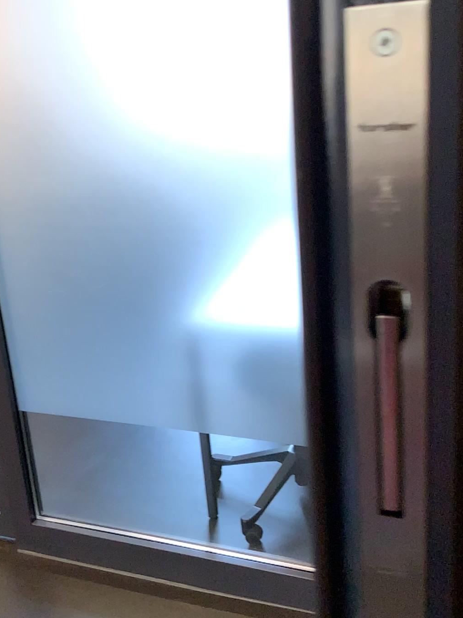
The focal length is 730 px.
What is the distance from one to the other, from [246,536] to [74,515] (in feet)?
2.06

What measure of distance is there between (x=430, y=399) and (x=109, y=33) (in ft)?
5.42

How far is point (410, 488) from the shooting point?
333 mm

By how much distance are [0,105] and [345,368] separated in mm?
1844

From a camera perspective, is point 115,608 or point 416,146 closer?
point 416,146

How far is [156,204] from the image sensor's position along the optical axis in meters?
1.88

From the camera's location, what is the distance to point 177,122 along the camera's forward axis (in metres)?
1.78

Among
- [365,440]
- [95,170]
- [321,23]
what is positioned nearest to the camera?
[321,23]

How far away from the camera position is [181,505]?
104 inches

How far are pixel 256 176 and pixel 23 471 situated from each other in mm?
1324

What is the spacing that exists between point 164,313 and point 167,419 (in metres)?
0.32

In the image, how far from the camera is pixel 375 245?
0.29 meters

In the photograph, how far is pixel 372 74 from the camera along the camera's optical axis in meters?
0.27

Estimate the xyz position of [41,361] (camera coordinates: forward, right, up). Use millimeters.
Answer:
(2209, -579, -160)

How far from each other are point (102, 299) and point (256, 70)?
78 centimetres

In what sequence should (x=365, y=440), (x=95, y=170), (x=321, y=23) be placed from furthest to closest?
(x=95, y=170)
(x=365, y=440)
(x=321, y=23)

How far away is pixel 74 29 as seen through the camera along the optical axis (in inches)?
69.8

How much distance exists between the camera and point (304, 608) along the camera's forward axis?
2.13 metres

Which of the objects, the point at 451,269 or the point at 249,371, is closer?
the point at 451,269

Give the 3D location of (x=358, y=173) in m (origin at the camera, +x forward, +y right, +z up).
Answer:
(0.28, 0.05, 0.05)

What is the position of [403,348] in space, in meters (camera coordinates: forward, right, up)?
(0.31, 0.07, -0.02)

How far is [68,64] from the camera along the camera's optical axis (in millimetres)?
1814
